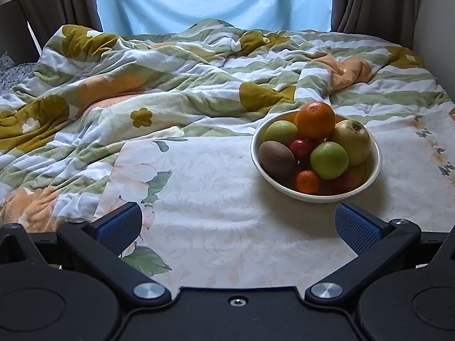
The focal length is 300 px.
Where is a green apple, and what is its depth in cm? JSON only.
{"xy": [330, 161], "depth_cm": 37.9}
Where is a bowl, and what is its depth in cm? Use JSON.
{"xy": [373, 164], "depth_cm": 41.3}
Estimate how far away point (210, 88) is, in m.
0.920
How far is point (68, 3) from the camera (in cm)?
126.7
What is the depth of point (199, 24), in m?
1.389
